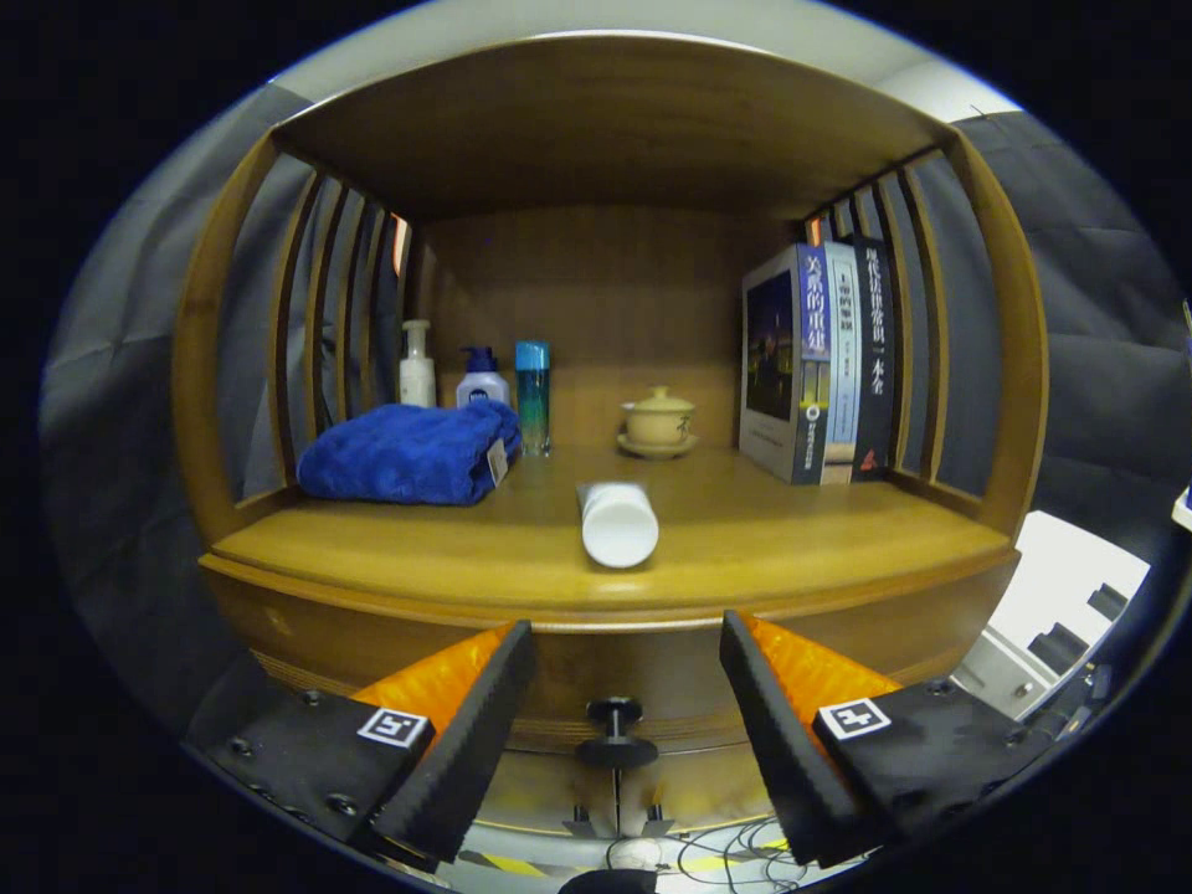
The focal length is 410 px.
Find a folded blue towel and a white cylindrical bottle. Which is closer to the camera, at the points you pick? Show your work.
Folded blue towel: at (406, 455), depth ≈ 28.0 cm
White cylindrical bottle: at (618, 523), depth ≈ 19.7 cm
Comparison: 19.7 < 28.0
Closer to the camera: white cylindrical bottle
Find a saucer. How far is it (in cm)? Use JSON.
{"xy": [658, 451], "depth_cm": 44.3}
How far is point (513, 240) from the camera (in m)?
0.46
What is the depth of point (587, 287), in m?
0.49
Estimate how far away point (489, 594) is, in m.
0.18
